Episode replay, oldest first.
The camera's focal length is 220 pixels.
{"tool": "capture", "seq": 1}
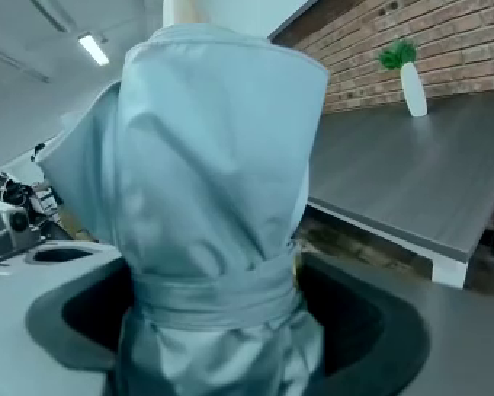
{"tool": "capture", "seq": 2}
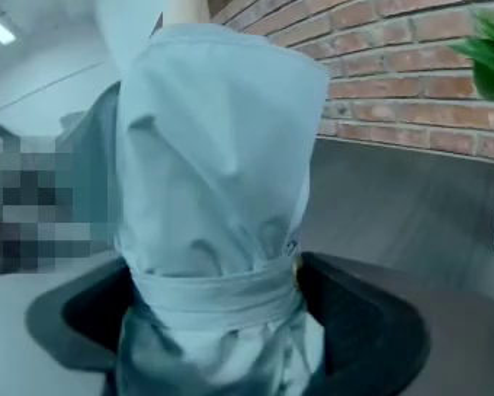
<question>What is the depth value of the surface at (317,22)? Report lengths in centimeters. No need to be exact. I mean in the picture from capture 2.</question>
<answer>45 cm.</answer>
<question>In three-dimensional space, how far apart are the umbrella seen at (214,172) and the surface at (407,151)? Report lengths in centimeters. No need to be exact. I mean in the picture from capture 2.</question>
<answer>59 cm.</answer>
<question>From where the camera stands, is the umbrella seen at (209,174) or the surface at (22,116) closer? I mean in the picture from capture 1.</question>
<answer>The umbrella seen at (209,174).</answer>
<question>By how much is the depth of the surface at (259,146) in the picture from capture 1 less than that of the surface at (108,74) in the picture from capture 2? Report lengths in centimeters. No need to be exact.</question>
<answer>298 cm.</answer>
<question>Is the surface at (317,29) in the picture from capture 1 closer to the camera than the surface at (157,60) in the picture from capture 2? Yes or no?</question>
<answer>No.</answer>
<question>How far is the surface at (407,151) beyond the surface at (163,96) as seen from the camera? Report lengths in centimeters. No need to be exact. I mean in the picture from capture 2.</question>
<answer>42 cm.</answer>
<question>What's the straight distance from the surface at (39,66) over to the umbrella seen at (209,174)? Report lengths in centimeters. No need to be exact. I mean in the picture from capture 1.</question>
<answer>499 cm.</answer>
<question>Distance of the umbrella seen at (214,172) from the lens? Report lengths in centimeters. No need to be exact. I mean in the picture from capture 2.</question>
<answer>6 cm.</answer>
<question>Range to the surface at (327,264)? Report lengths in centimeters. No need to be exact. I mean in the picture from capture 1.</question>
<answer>8 cm.</answer>
